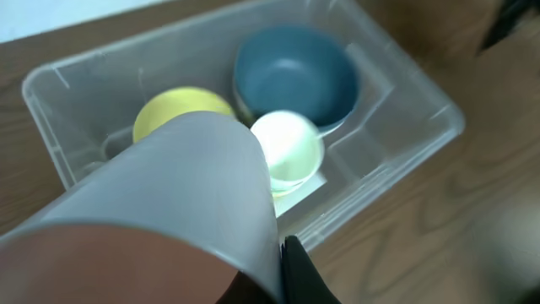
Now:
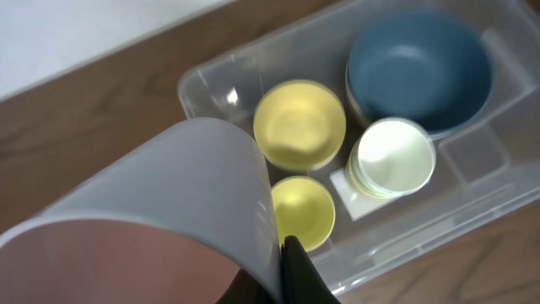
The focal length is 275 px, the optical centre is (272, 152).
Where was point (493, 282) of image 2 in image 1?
[392, 269]
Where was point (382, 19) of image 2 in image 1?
[262, 31]
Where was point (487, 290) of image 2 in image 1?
[388, 277]
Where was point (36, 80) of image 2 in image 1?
out of view
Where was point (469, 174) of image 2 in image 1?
[358, 172]
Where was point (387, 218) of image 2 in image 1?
[292, 224]
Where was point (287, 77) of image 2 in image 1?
[173, 86]
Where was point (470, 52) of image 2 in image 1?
[339, 61]
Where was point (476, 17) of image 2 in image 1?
[339, 33]
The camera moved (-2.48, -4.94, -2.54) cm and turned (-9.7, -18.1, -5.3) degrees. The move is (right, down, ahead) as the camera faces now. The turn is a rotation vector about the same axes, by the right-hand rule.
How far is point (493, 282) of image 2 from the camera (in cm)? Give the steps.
Match in image 1: (392, 269)
Lens distortion: small
With the camera's turn undone = (392, 269) rotated by (9.7, 18.1, 5.3) degrees = (491, 251)
Shift in y = 251 − 282 = -31 px
Pixels from centre = 251 − 152 = 99 px
Depth = (focal length × move down − pixels from centre × move ahead) ÷ shift = (275 × (-4.94) − 99 × (-2.54)) ÷ (-31) = (-1358.5 − (-251.46)) ÷ (-31) = -1107.04 ÷ (-31) = 35.7 cm
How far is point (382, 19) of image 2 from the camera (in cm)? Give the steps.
Match in image 1: (262, 31)
Lens distortion: small
With the camera's turn undone = (262, 31) rotated by (9.7, 18.1, 5.3) degrees = (370, -34)
Shift in y = -34 − 19 = -53 px
Pixels from centre = -34 − 152 = -186 px
Depth = (focal length × move down − pixels from centre × move ahead) ÷ shift = (275 × (-4.94) − (-186) × (-2.54)) ÷ (-53) = (-1358.5 − 472.44) ÷ (-53) = -1830.94 ÷ (-53) = 34.5 cm
